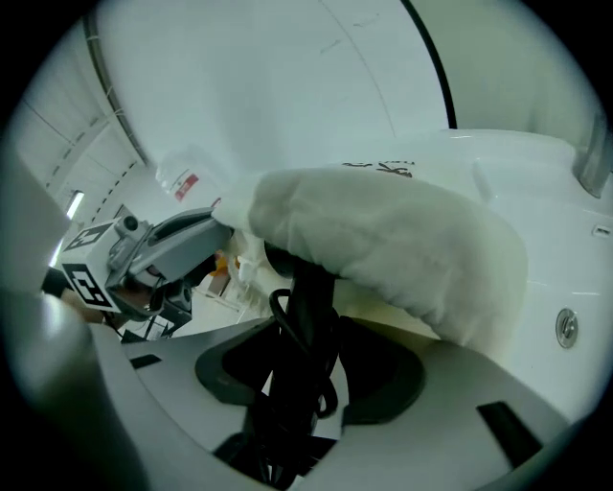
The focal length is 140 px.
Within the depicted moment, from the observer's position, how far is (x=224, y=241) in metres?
0.12

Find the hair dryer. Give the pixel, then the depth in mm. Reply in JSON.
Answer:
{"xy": [305, 305], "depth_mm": 92}

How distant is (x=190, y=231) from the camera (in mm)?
100

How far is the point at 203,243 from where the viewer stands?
4.12 inches

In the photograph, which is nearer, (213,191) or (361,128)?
(361,128)

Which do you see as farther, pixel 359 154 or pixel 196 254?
pixel 359 154

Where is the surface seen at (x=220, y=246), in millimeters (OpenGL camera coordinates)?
(-78, -1, -117)

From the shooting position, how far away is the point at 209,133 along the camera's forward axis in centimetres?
43.8

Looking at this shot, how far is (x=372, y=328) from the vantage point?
0.07 m

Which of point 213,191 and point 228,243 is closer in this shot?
point 228,243

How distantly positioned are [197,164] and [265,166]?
639 mm

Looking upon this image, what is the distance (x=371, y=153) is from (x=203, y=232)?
0.32m

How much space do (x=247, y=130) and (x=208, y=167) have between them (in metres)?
0.55

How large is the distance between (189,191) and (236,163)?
1.521ft

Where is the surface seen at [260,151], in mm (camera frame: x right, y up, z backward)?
(-161, 312, -413)

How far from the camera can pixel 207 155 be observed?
0.60 m

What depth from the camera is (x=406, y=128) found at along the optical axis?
6.91 inches

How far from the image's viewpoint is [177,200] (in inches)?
27.78

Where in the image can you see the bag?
(383, 240)
